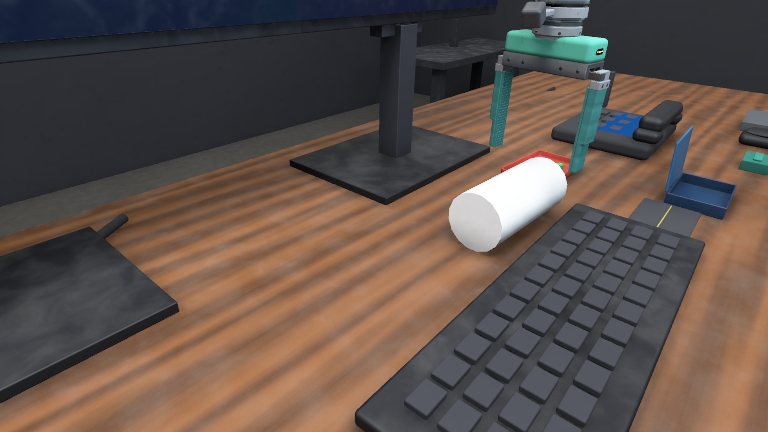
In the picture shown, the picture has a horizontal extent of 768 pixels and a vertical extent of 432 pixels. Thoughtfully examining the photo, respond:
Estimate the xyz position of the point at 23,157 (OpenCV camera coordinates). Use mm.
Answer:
(-1835, -298, 2307)

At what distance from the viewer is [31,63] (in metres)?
2.208

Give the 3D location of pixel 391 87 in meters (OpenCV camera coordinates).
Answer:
(0.015, -0.249, 0.878)

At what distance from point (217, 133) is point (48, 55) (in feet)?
9.173

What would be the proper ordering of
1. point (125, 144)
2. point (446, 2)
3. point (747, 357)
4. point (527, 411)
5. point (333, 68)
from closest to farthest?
point (527, 411) → point (747, 357) → point (446, 2) → point (125, 144) → point (333, 68)

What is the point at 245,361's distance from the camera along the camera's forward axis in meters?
0.465

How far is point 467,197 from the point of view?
0.634 metres

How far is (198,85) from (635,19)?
3003 millimetres

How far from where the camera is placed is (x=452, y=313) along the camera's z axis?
53.7 cm

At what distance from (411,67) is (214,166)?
2241 mm

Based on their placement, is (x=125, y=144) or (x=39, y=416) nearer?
(x=39, y=416)

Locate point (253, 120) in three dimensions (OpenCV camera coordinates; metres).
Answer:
(-0.943, -0.690, 3.274)

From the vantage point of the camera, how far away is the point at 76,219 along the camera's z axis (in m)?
0.715

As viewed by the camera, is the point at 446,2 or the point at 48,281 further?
the point at 446,2

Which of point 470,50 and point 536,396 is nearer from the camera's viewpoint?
point 536,396

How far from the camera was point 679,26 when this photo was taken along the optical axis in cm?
302.4

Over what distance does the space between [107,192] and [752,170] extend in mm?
2740

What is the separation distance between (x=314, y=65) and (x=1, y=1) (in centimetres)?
329.4

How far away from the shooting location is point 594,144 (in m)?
1.040

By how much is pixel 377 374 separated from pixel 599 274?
0.322 m

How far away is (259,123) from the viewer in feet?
10.898

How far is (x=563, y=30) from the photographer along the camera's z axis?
1.918 feet

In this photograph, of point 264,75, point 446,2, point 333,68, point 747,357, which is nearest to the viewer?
point 747,357
